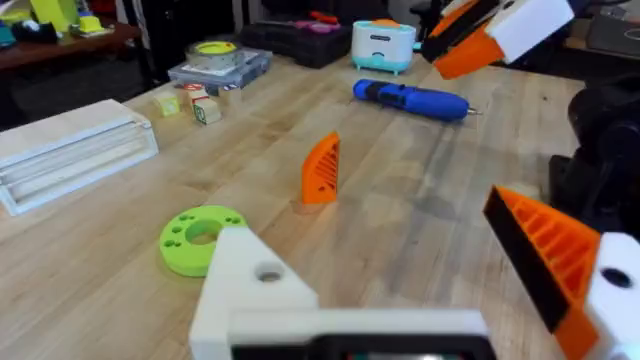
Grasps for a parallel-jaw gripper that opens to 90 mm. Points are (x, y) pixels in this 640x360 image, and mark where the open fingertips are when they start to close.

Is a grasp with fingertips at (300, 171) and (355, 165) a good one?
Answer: No

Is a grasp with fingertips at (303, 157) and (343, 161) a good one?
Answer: Yes

